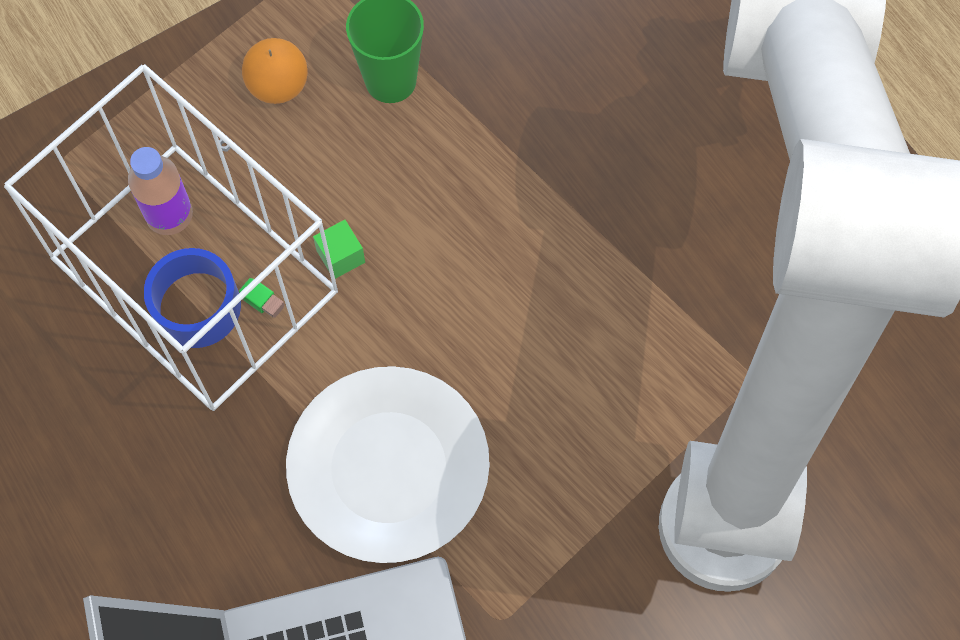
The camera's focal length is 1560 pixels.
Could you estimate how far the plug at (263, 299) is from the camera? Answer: ~161 centimeters
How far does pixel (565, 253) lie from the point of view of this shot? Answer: ~165 centimeters
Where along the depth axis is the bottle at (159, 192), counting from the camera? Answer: ~157 centimeters
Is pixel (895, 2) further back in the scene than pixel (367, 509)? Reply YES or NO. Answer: YES
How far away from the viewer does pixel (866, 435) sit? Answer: ~157 centimeters
